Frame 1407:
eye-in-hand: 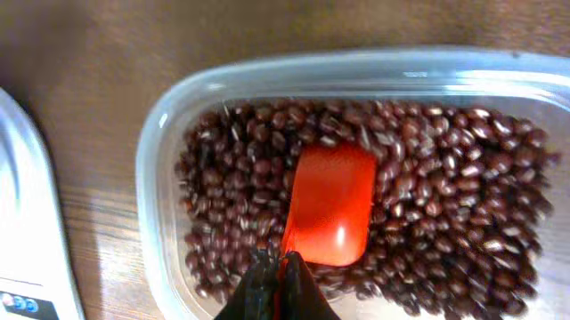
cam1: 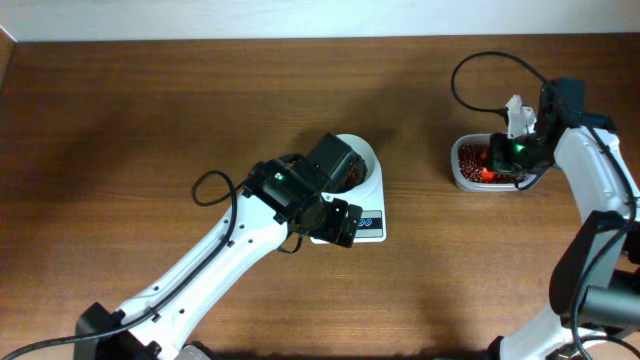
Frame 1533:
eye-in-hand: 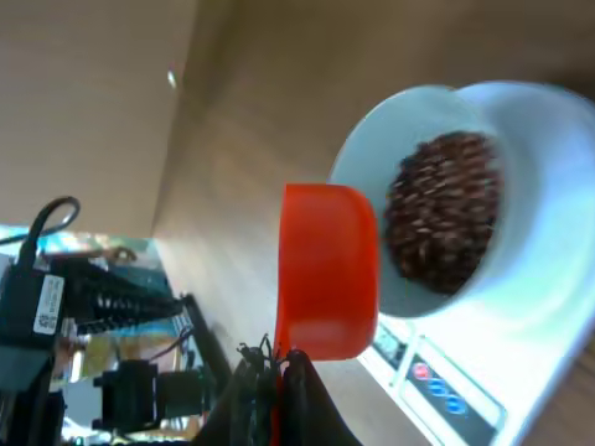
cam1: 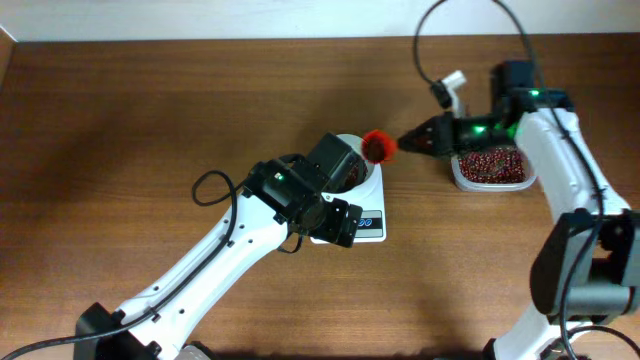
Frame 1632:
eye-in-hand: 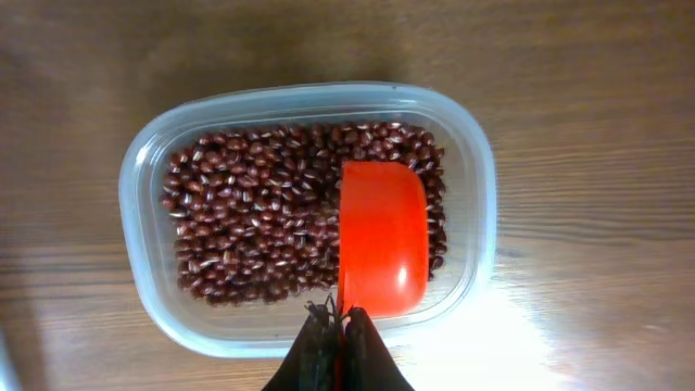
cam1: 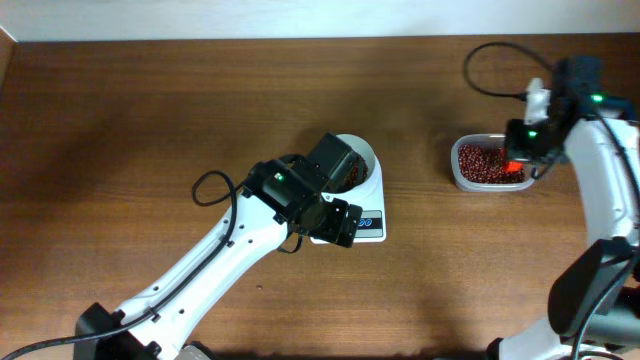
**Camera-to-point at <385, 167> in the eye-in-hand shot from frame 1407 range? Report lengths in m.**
0.129 meters

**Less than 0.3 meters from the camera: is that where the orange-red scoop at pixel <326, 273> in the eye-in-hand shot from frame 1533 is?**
Yes

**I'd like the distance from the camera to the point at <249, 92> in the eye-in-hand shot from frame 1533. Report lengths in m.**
0.586 meters

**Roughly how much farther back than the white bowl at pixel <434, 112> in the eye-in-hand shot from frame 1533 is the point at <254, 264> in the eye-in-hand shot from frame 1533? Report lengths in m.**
0.305 meters

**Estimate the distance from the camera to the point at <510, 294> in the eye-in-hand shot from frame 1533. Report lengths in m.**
0.209 meters

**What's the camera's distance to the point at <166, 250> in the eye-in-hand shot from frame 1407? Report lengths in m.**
0.192 meters

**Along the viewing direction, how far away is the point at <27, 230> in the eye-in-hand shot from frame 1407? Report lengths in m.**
0.211 meters

